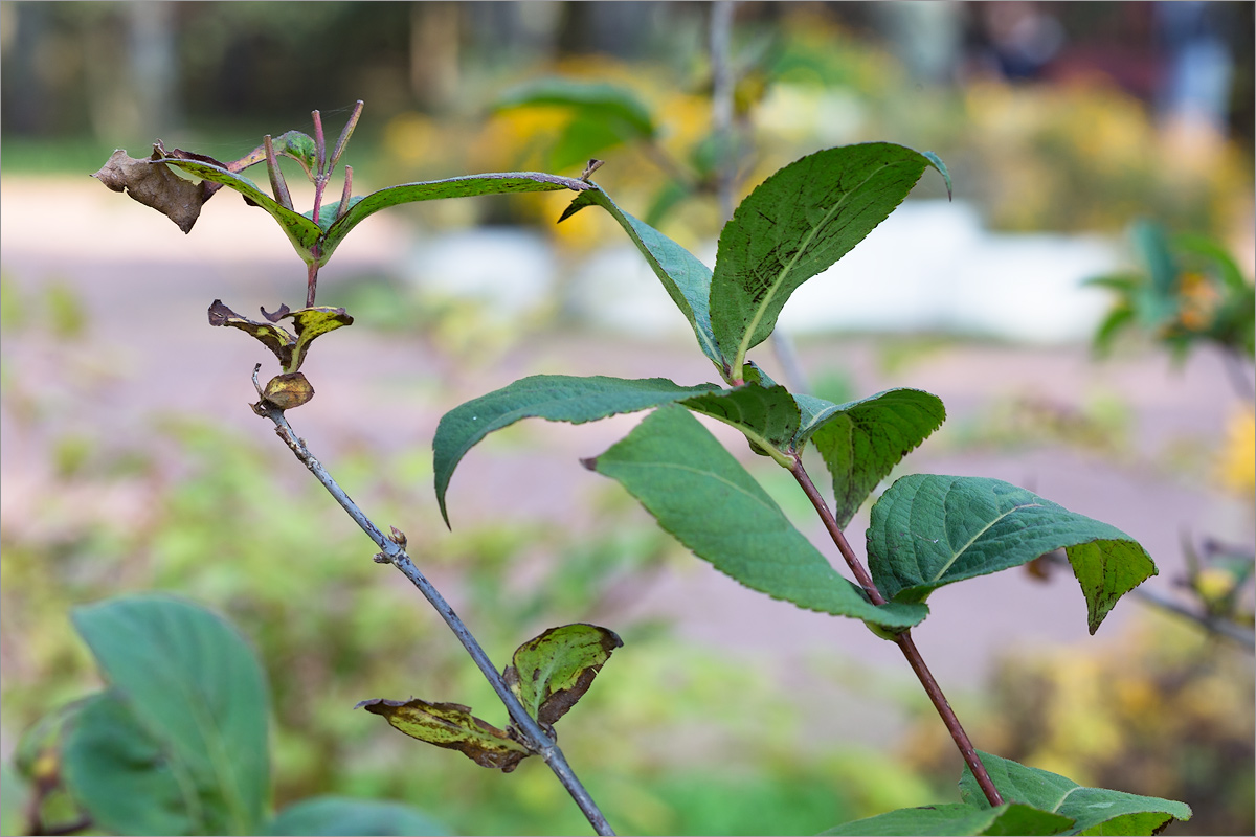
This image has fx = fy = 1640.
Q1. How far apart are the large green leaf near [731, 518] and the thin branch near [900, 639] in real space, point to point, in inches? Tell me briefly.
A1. About 2.5 inches apart.

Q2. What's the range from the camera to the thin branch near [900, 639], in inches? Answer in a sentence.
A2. I'd say 17.6 inches.

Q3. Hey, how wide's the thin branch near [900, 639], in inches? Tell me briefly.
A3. Close to 0.2 inches.

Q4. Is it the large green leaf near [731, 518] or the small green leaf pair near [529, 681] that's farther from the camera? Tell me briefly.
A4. Probably the small green leaf pair.

